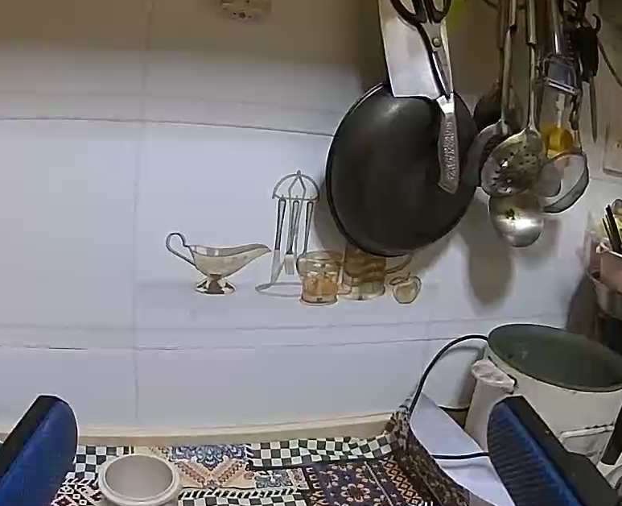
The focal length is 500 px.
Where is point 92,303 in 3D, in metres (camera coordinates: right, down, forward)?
(-0.277, 0.064, 0.584)

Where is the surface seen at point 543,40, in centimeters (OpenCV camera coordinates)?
(33.0, -29.7, 59.5)

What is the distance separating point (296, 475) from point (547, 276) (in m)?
0.555

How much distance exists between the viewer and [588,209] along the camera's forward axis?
826 millimetres

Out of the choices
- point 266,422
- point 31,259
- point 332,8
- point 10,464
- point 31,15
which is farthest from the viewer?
point 266,422

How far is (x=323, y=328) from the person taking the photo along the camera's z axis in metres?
0.700

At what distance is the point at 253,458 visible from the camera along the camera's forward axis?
0.672m

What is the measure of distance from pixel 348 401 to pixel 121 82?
562 millimetres

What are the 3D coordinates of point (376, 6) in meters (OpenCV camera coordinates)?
(0.092, -0.331, 0.603)

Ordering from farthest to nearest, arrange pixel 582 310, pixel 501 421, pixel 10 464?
pixel 582 310 → pixel 501 421 → pixel 10 464

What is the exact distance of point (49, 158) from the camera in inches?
20.59

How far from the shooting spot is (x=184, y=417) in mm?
665

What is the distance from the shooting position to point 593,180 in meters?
0.814

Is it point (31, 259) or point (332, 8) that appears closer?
point (31, 259)

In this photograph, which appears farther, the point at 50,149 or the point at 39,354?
the point at 39,354

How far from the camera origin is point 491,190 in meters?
0.667

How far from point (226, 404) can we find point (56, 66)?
508 millimetres

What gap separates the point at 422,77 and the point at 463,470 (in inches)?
21.45

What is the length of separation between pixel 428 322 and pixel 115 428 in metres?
0.499

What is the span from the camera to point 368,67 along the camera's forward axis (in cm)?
62.2

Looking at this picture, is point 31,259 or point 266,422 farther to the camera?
point 266,422

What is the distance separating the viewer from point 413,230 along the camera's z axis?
0.637 meters

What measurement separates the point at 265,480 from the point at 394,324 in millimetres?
299
